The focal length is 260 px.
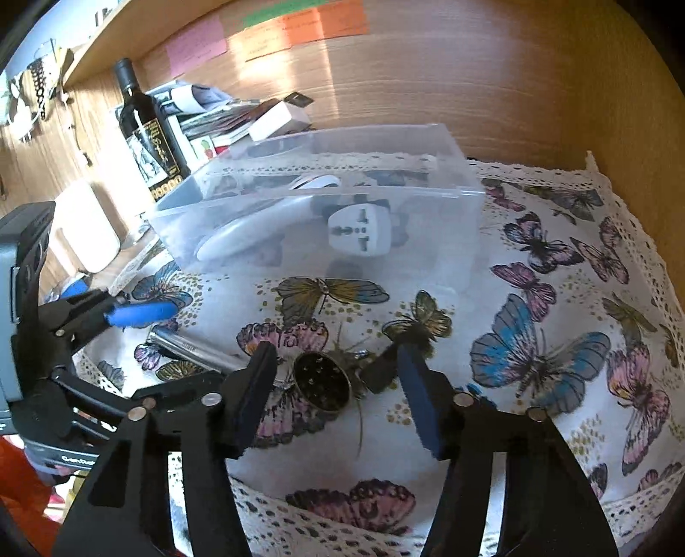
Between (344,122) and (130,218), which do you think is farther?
(130,218)

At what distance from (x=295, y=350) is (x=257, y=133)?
32.7 cm

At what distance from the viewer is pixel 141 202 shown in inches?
14.85

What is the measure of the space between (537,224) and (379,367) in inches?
8.11

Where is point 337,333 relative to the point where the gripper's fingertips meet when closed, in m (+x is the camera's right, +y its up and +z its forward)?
(0.000, 0.007, 0.028)

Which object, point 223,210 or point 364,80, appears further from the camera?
point 364,80

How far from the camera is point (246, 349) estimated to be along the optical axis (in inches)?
6.31

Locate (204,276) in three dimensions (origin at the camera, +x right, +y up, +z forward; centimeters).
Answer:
(-11.9, 0.7, 21.8)

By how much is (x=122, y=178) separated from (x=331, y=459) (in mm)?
528

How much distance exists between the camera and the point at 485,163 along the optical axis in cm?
28.0

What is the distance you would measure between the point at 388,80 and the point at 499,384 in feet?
1.263

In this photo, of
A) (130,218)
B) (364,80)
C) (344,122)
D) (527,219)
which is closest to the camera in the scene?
(527,219)

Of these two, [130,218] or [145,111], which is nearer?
[145,111]

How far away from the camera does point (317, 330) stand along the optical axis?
0.531 ft

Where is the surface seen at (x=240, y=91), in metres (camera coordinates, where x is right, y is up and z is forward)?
(-0.166, 0.335, 0.348)

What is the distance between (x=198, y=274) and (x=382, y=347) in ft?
0.594

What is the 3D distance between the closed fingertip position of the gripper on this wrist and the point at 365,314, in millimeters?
41

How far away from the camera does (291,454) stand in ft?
0.359

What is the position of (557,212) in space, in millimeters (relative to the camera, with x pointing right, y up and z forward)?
(236, 77, 201)

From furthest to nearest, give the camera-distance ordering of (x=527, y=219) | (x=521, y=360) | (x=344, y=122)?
(x=344, y=122)
(x=527, y=219)
(x=521, y=360)

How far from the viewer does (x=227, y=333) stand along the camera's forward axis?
0.565ft

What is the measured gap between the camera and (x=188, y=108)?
0.922ft

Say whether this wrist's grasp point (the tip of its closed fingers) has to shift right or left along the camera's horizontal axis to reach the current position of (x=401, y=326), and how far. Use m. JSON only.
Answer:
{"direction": "right", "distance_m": 0.038}

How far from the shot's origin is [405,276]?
0.575 ft

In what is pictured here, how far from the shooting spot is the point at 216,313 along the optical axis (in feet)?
0.614

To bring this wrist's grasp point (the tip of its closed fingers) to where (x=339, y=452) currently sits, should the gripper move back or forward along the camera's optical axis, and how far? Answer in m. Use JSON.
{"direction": "back", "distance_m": 0.021}
